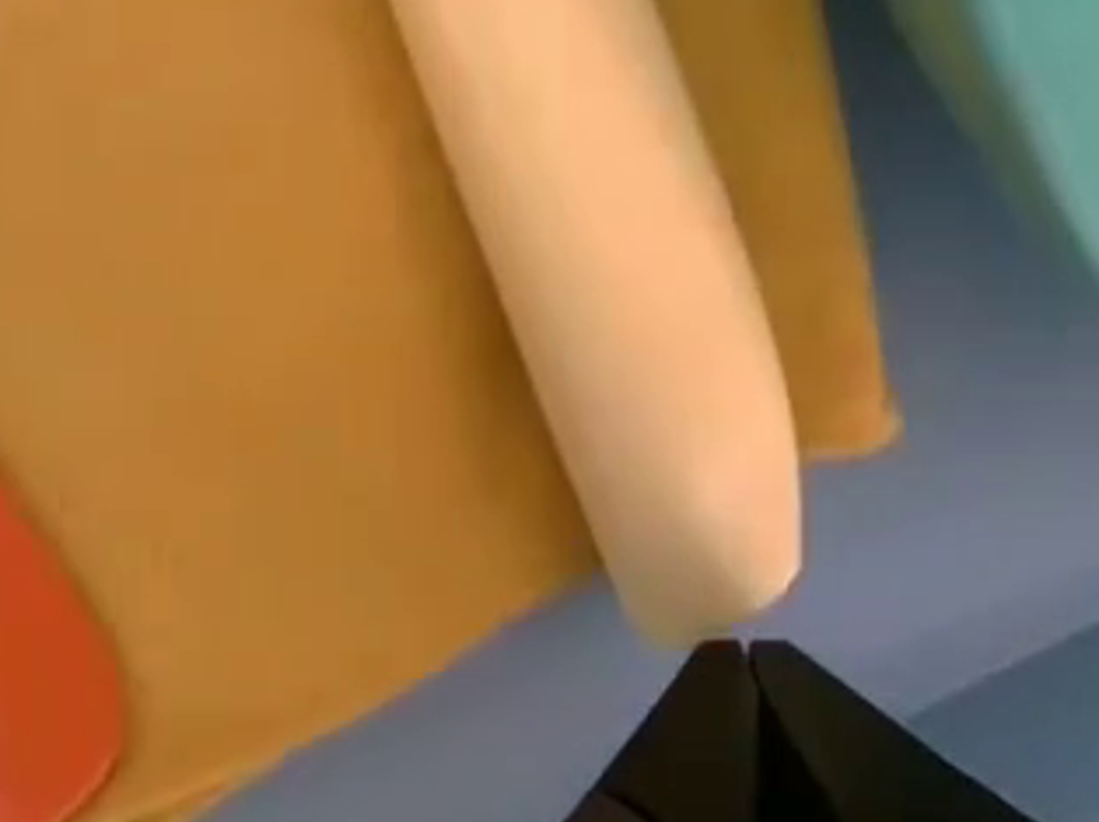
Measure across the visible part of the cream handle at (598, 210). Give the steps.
True size ≈ 2.1 cm
Endpoints: (484, 254), (716, 166)
Size in the image = √((716 − 484)² + (254 − 166)²) = 248 px
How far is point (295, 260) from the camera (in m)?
0.089
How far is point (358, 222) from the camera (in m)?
0.090
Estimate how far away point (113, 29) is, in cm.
7.8
